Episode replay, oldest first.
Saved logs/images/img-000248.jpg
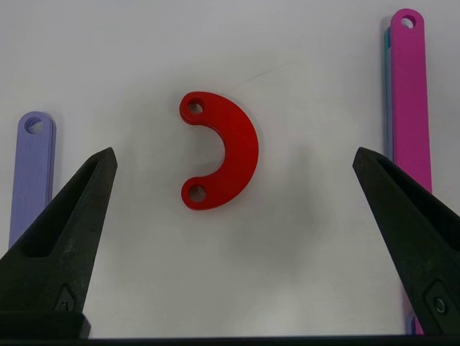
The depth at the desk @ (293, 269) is 17.5 cm.
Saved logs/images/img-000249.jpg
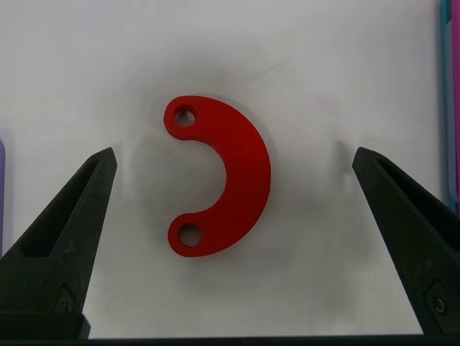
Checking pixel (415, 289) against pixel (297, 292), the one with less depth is pixel (415, 289).
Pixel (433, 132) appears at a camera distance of 14.8 cm.
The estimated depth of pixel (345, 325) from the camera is 13.3 cm.
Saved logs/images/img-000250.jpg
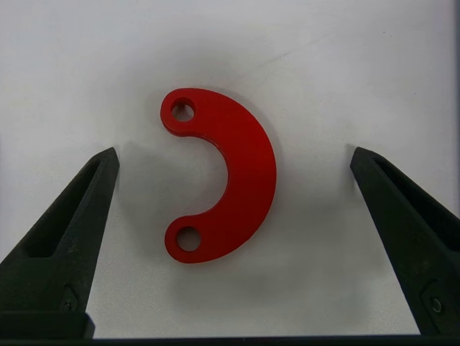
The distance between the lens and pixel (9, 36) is 13.4 cm.
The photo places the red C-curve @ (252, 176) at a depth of 12.3 cm.
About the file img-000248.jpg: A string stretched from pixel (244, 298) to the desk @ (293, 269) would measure 3.2 cm.
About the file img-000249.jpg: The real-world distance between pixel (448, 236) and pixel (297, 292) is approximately 6.7 cm.
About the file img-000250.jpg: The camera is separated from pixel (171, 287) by 12.3 cm.
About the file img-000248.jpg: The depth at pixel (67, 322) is 5.8 cm.
